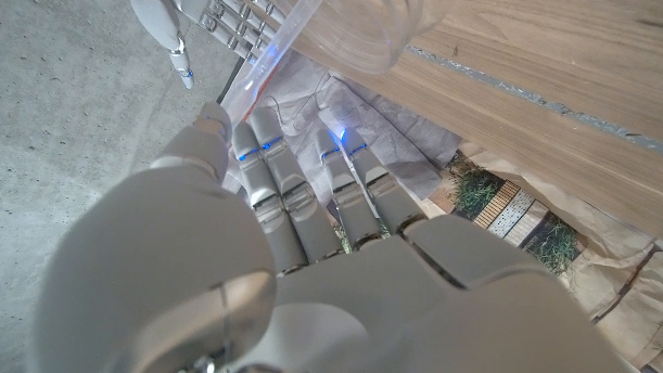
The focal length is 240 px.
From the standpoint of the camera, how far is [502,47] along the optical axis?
0.845 feet

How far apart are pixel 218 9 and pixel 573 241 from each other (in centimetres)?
69.1

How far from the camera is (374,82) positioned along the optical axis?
59.2 cm

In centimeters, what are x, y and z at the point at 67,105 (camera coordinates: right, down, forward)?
(-67.3, -18.9, 60.9)

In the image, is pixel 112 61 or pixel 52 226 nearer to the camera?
pixel 112 61

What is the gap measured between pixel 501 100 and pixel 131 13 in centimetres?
84.2

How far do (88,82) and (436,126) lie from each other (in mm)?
886

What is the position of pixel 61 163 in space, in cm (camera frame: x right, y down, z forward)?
(-74.6, -5.9, 65.4)

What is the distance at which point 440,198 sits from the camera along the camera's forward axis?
546 millimetres

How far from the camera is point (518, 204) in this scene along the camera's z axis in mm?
498

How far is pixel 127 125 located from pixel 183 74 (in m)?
0.57

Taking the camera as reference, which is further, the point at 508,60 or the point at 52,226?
the point at 52,226

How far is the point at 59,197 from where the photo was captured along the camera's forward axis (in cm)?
69.0

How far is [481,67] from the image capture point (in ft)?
1.01

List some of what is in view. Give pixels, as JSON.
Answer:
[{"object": "cup", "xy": [380, 25]}, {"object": "pipette", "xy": [268, 53]}]

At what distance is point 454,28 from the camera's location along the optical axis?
0.903ft

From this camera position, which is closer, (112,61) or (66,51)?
(66,51)

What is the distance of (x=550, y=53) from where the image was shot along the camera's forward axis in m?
0.23
